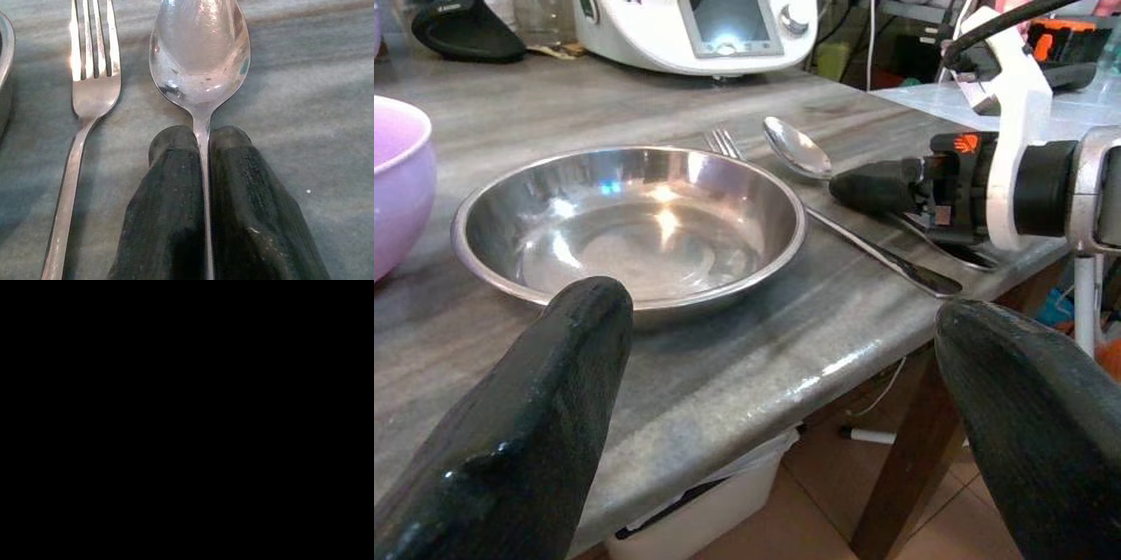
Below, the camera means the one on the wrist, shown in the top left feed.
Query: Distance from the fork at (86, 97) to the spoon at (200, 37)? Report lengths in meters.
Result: ~0.056m.
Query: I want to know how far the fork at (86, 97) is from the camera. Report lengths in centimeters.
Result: ~13.1cm.
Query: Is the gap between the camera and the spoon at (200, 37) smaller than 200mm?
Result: Yes.
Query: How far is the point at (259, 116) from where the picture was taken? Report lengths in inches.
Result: ~4.6in.
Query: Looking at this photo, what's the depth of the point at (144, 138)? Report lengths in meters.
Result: ~0.118m.
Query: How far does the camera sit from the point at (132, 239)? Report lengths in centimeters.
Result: ~6.1cm.
